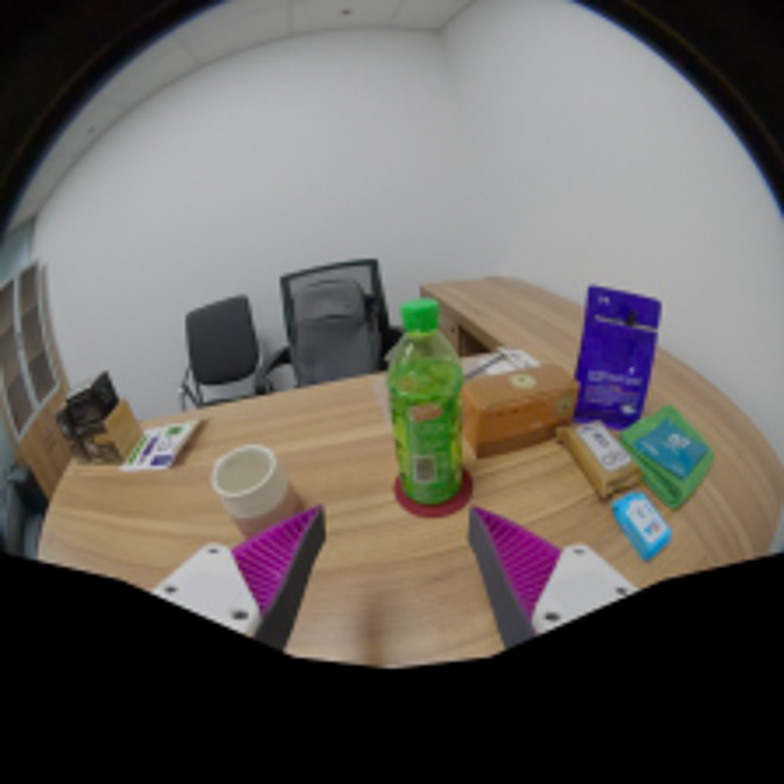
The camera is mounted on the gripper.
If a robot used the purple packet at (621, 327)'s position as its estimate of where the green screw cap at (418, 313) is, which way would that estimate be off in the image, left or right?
Right.

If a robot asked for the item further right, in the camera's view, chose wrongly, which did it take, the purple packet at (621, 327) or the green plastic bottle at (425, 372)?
The green plastic bottle.

